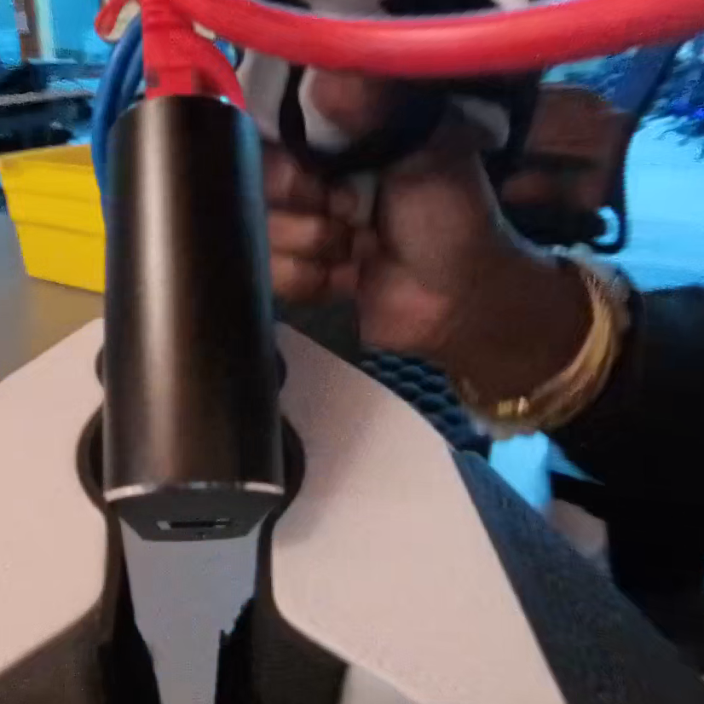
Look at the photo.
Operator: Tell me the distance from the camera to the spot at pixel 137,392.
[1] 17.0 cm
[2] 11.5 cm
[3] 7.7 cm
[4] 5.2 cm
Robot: [3]
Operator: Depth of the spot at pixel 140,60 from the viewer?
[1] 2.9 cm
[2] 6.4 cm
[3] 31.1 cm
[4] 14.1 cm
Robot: [4]
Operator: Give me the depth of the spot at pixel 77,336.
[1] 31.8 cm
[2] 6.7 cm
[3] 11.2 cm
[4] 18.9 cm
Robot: [3]
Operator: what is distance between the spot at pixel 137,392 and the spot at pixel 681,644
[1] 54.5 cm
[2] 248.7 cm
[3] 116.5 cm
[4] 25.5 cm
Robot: [4]
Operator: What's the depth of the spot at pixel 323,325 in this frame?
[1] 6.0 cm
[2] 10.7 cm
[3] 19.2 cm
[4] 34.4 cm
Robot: [4]
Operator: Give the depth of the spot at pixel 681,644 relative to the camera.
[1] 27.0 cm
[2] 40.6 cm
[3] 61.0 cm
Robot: [1]
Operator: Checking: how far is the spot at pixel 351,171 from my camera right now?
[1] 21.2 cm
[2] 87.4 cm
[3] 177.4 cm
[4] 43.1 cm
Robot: [1]
